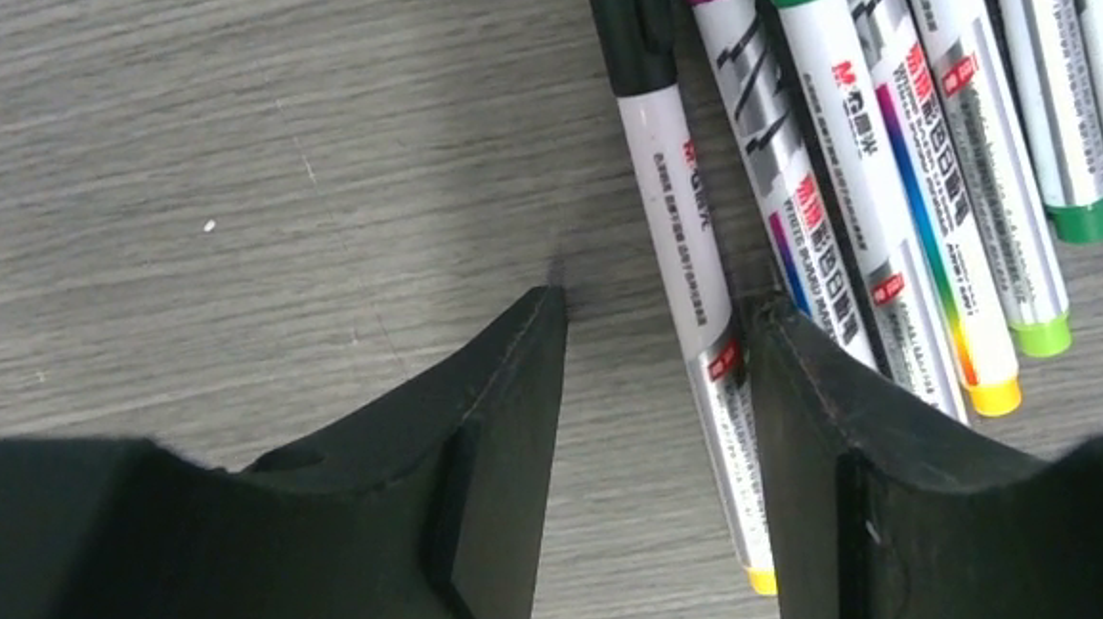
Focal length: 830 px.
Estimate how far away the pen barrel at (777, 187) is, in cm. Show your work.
True size ≈ 1.0 cm
Edges: (755, 195), (815, 176)
Apparent size = √((815 - 755)² + (195 - 176)²) = 63 px
Distance = focal length · true size / apparent size = 830 · 1.0 / 63 = 13.2 cm
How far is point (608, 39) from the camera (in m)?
0.12
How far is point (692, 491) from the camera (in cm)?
16.1
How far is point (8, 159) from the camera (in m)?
0.14
